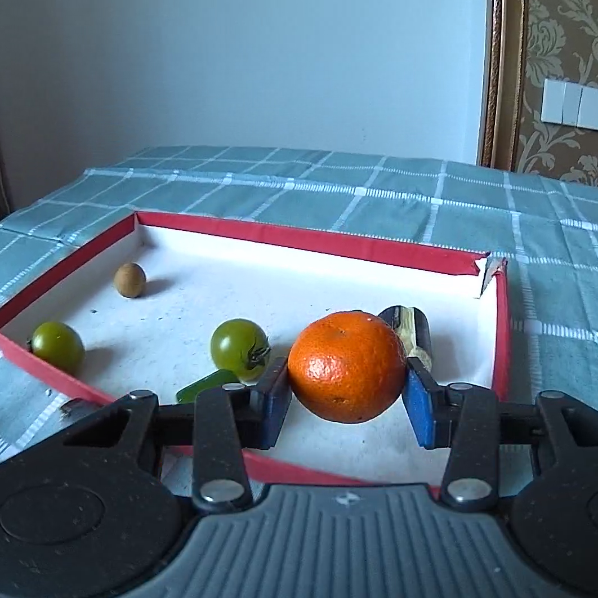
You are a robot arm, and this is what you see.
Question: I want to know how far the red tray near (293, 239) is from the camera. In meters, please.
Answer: 0.326m.

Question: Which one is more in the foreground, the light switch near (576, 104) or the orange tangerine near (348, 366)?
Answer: The orange tangerine.

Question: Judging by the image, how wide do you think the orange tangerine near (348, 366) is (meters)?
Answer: 0.038m.

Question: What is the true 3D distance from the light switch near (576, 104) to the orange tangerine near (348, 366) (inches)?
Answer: 33.4in.

